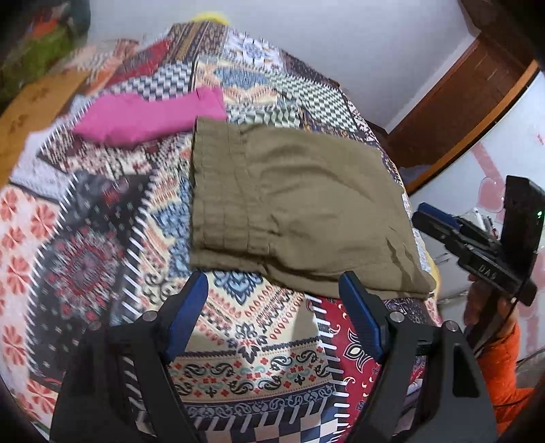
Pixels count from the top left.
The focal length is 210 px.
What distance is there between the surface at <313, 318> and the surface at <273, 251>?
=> 6.0 cm
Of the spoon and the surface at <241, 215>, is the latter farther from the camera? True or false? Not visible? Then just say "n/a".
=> n/a
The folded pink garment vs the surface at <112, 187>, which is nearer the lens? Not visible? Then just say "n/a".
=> the surface at <112, 187>
